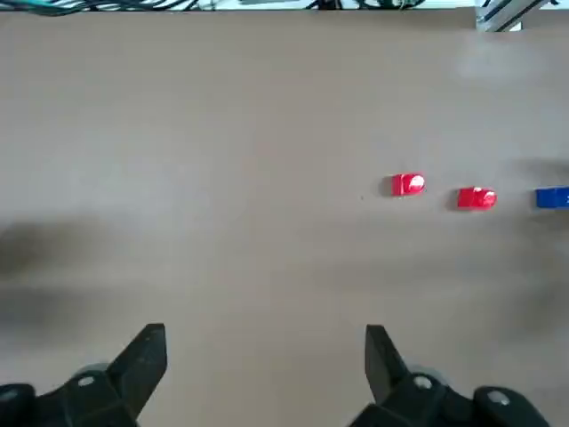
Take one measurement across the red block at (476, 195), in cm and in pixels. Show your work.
True size ≈ 3.5 cm
Edge pixels: (476, 187), (476, 209)
Size in pixels = 209 - 187 = 22 px
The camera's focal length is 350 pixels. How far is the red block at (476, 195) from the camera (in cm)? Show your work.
Distance from the camera = focal length * true size / size in pixels = 350 * 3.5 / 22 = 55.7 cm
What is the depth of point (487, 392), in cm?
9.1
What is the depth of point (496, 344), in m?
0.573
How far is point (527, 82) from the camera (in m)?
0.566
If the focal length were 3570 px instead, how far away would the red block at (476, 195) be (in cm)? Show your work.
Distance from the camera = focal length * true size / size in pixels = 3570 * 3.5 / 22 = 568.0 cm
